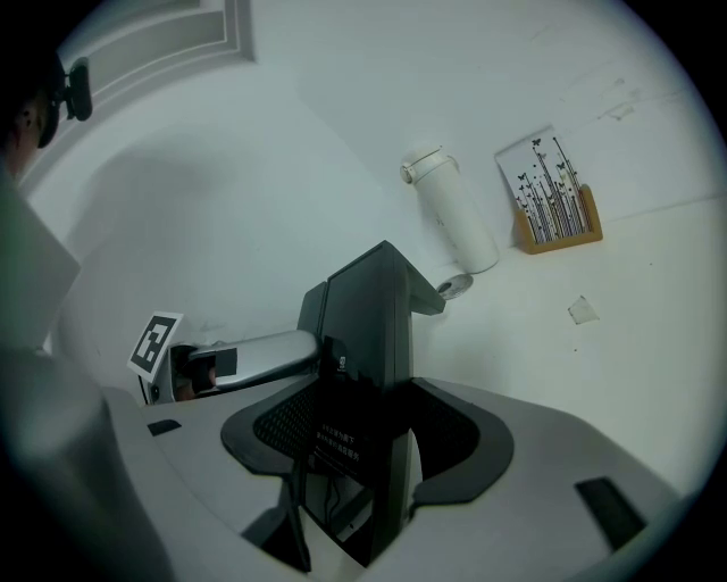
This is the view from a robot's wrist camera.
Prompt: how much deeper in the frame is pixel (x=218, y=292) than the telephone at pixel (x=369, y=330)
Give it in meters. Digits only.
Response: 0.084

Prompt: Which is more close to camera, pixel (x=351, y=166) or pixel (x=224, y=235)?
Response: pixel (x=224, y=235)

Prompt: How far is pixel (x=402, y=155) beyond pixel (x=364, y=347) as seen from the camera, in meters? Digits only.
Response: 0.152

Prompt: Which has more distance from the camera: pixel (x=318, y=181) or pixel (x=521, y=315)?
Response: pixel (x=318, y=181)

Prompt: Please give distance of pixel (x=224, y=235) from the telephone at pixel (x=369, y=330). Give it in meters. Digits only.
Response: 0.240

